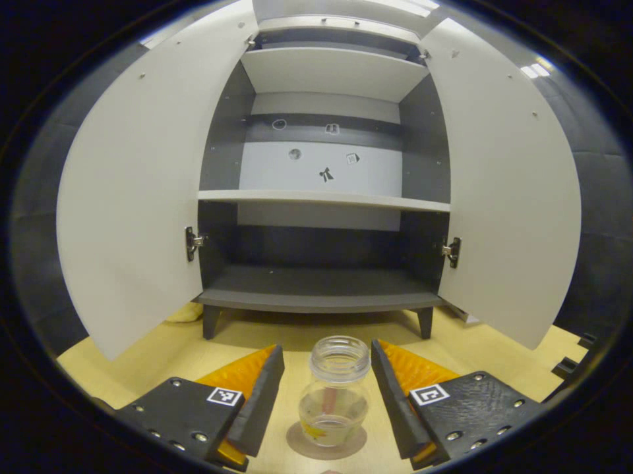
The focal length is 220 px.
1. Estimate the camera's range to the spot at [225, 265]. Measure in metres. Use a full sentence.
The estimated depth of the spot at [225, 265] from the camera is 0.512 metres.
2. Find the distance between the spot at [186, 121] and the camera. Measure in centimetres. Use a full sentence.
In this image, the depth of the spot at [186, 121] is roughly 24.9 centimetres.
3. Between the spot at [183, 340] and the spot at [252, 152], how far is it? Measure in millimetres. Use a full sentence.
distance from the spot at [252, 152] to the spot at [183, 340] is roughly 616 millimetres
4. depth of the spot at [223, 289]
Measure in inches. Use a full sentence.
The spot at [223, 289] lies at roughly 15.8 inches from the camera.
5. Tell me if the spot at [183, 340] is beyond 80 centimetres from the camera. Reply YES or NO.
NO.
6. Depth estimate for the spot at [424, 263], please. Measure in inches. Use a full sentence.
The spot at [424, 263] is at a depth of 17.9 inches.
